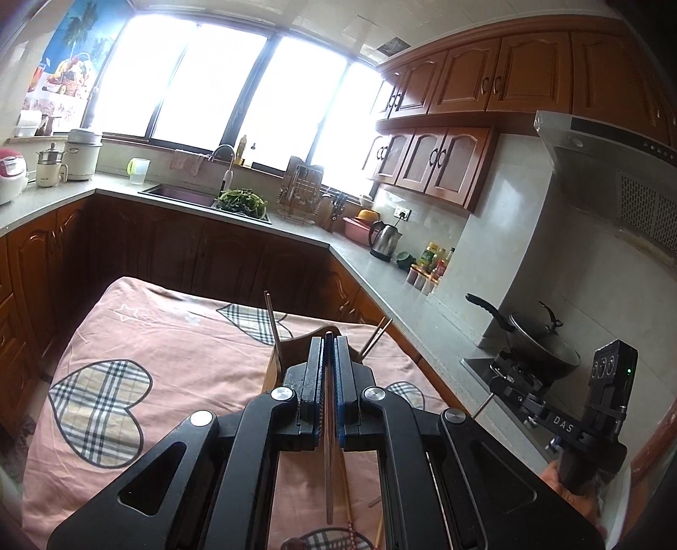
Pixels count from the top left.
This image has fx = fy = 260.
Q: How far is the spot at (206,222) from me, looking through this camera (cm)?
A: approx. 122.3 cm
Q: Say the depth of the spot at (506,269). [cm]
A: approx. 79.1 cm
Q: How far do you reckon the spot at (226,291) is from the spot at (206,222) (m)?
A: approx. 0.397 m
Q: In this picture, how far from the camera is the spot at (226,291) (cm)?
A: approx. 138.7 cm
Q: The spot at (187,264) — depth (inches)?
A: approx. 49.7 in
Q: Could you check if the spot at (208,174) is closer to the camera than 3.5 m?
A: yes
